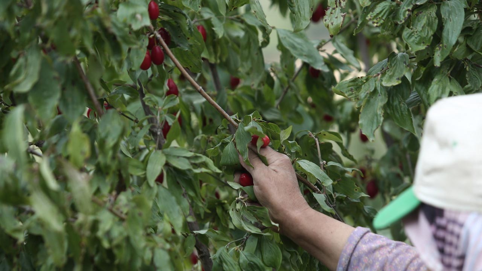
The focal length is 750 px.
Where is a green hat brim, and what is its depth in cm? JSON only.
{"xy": [397, 209], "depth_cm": 101.6}
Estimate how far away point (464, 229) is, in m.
0.970
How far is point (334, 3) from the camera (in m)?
1.399
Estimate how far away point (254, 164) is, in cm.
133.0
